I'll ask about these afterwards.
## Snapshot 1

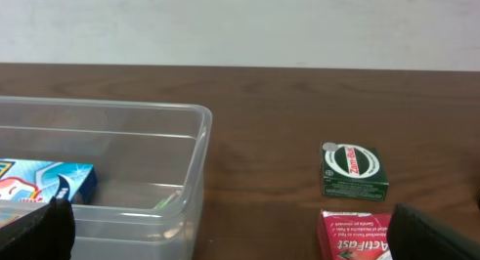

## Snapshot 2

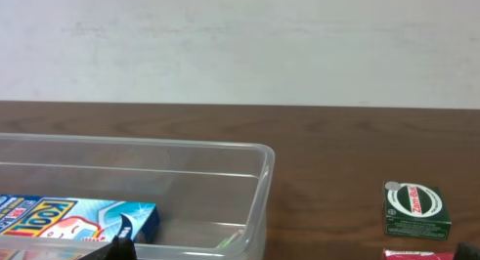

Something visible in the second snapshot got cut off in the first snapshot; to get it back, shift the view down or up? Up
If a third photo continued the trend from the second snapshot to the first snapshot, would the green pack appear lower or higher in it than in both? Higher
